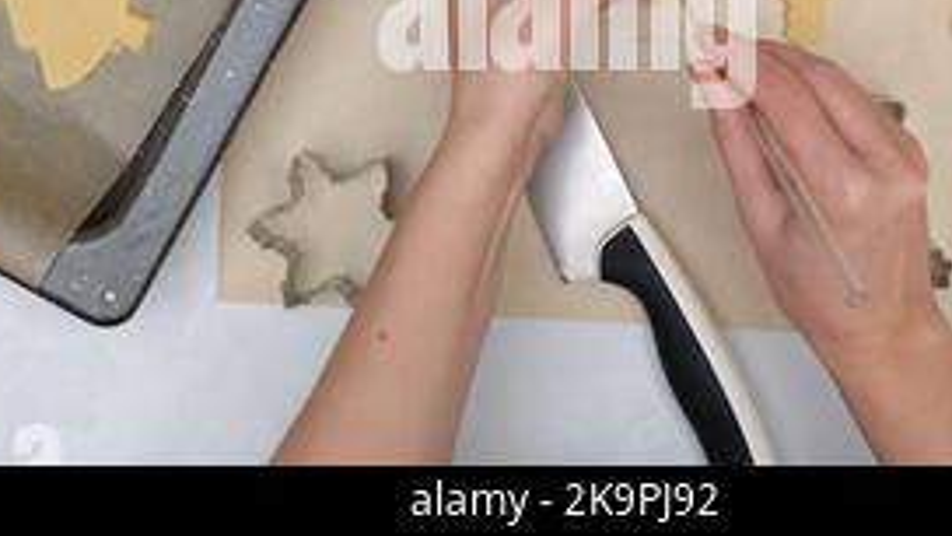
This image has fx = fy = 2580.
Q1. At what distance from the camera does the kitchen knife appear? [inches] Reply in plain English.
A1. 42.5 in.

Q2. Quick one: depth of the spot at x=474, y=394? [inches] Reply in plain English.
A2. About 43.4 in.

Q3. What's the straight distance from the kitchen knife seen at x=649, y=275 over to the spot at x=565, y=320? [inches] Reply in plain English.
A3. It comes to 1.8 in.

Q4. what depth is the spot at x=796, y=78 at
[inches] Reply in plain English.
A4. Estimated at 42.1 in.

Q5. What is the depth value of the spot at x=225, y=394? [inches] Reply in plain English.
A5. Somewhere near 43.3 in.

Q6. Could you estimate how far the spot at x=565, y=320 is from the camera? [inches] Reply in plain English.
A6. Roughly 43.3 in.

